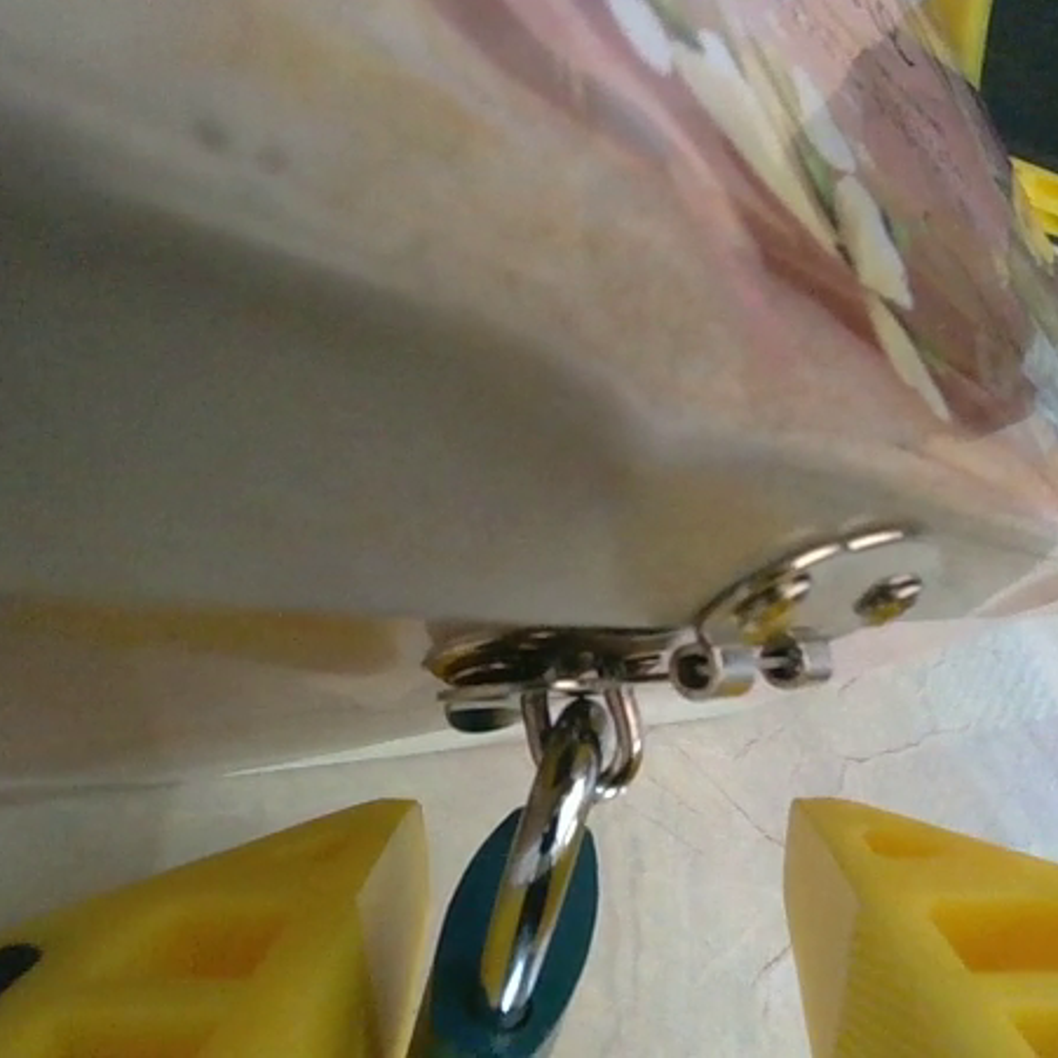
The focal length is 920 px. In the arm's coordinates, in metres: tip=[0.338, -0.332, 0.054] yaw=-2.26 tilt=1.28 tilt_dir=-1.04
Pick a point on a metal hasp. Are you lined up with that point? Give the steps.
Metal hasp: pixel (669, 648)
Going straight down, the gripper lands at: (389, 909)
Error right in the image: about -0.012 m (measured parallel to the ground, though from here the point appears right of the landing spot)
Error up in the image: about 0.010 m
Image right, in the arm's axes = (cos(yaw), sin(yaw)) = (cos(-2.26), sin(-2.26)) = (-0.636, -0.772)
Image up, in the arm's axes = (-sin(yaw), cos(yaw)) = (0.772, -0.636)
Move = error right * image right + error up * image up = -0.012 * (-0.636, -0.772) + 0.010 * (0.772, -0.636) = (0.015, 0.003) m
New position = tip + move = (0.338, -0.332) + (0.015, 0.003) = (0.353, -0.329) m
Distance to move = sqrt(0.015^2 + 0.003^2) = 0.015 m
Lined up (within 0.02 m)? 0.015 < 0.02, so yes
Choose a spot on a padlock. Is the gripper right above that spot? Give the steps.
Padlock: pixel (524, 920)
Going straight down, the gripper lands at: (389, 909)
Error right in the image: about -0.010 m (measured parallel to the ground, though from here the point appears right of the landing spot)
Error up in the image: about -0.008 m
Image right, in the arm's axes = (cos(yaw), sin(yaw)) = (cos(-2.26), sin(-2.26)) = (-0.636, -0.772)
Image up, in the arm's axes = (-sin(yaw), cos(yaw)) = (0.772, -0.636)
Move = error right * image right + error up * image up = -0.010 * (-0.636, -0.772) + (-0.008) * (0.772, -0.636) = (0.000, 0.013) m
New position = tip + move = (0.338, -0.332) + (0.000, 0.013) = (0.338, -0.319) m
Distance to move = sqrt(0.000^2 + 0.013^2) = 0.013 m
Lined up (within 0.02 m)? 0.013 < 0.02, so yes
